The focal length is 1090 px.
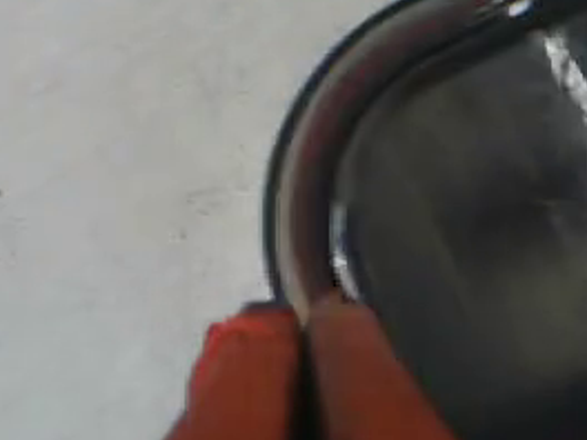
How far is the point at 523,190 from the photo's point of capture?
0.839 ft

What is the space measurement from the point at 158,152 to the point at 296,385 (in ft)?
0.51

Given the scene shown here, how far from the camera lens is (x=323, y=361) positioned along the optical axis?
102mm

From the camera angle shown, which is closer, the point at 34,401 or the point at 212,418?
the point at 212,418

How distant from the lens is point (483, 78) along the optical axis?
251mm

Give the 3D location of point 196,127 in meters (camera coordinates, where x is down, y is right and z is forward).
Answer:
(-0.021, -0.022, 0.250)

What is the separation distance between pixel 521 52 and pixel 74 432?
0.437 ft

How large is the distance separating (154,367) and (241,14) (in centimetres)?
8.3

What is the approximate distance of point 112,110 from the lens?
0.25m

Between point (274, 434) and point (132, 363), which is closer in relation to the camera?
point (274, 434)

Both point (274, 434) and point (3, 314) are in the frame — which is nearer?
point (274, 434)

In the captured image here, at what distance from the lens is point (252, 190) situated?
25.3cm

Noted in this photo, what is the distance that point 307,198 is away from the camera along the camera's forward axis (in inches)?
7.38

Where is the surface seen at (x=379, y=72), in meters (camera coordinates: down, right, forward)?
(-0.026, 0.015, 0.188)

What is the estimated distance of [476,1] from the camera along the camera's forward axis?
189 millimetres

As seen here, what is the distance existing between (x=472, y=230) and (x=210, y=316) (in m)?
0.06

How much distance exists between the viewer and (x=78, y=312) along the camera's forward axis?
0.822ft

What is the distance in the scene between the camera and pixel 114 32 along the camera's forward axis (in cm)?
24.6

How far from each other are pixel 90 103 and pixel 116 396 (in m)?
0.07

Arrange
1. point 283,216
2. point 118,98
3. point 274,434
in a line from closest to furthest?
point 274,434, point 283,216, point 118,98

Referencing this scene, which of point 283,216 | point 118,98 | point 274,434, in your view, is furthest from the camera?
point 118,98

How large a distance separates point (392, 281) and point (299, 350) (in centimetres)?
15.3

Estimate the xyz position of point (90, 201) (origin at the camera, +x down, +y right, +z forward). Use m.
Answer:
(-0.004, -0.046, 0.249)
